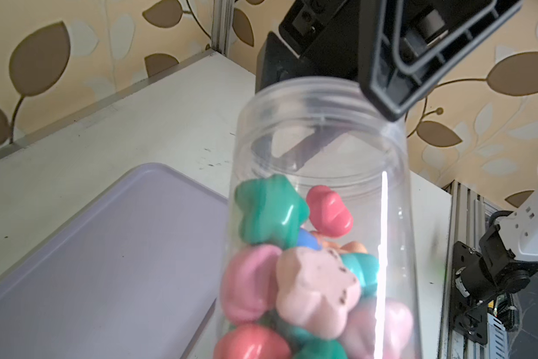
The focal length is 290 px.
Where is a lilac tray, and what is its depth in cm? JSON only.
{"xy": [82, 329], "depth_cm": 32.7}
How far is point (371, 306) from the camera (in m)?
0.078
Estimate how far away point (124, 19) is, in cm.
51.6
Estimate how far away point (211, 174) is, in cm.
51.4
